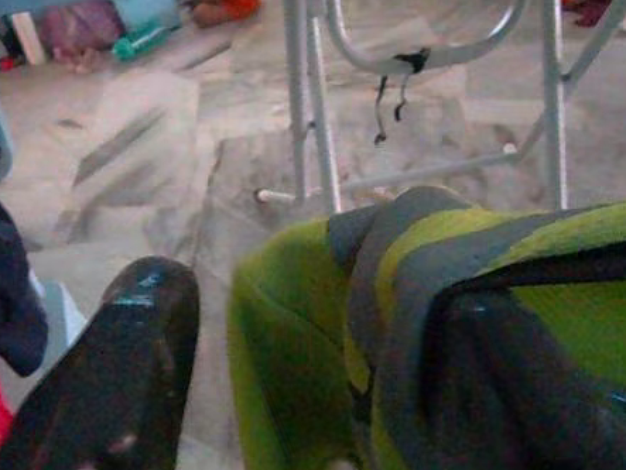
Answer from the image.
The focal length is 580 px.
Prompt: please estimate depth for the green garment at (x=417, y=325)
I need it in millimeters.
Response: 84

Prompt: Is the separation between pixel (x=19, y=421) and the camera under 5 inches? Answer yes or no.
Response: yes

